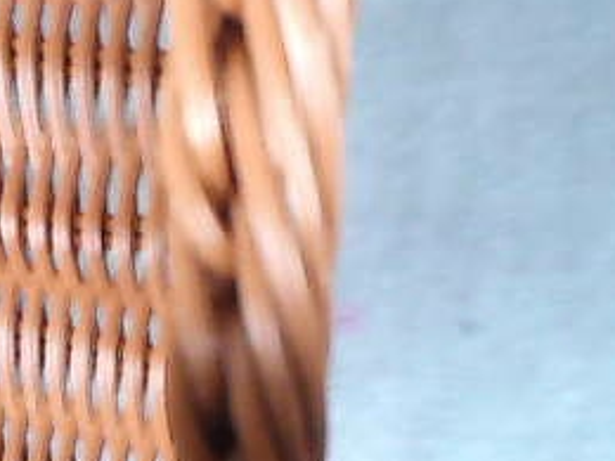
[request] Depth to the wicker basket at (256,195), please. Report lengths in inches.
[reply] 3.4 inches
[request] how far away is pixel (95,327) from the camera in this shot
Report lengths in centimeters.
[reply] 17.7 centimeters
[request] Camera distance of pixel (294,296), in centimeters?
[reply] 8.7 centimeters
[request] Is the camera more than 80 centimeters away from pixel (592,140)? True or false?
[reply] false
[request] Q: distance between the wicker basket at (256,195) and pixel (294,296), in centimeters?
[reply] 0.9 centimeters
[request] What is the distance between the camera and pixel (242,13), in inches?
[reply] 3.4 inches
